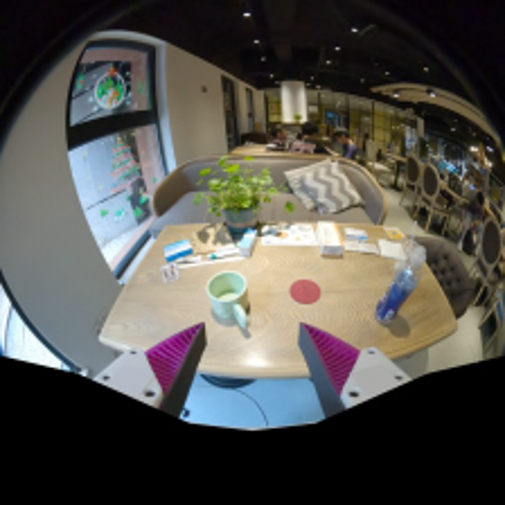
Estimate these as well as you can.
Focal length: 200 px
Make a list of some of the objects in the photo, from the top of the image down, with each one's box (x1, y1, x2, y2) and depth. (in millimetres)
white cylindrical pendant lamp: [280, 81, 307, 124]; 3765 mm
gray sofa: [149, 156, 388, 237]; 1578 mm
green potted plant: [194, 156, 286, 234]; 679 mm
zigzag patterned pillow: [284, 158, 331, 210]; 1446 mm
zigzag patterned pillow: [298, 165, 363, 214]; 1342 mm
white box: [316, 221, 345, 257]; 652 mm
white paper sheet: [262, 223, 318, 246]; 776 mm
blue and white box: [237, 228, 257, 257]; 683 mm
blue and white box: [165, 239, 194, 262]; 695 mm
white paper sheet: [379, 239, 406, 259]; 672 mm
white paper sheet: [343, 241, 379, 255]; 696 mm
blue plastic bottle: [374, 243, 426, 325]; 338 mm
light green mug: [207, 271, 248, 329]; 546 mm
red round coaster: [291, 280, 320, 304]; 545 mm

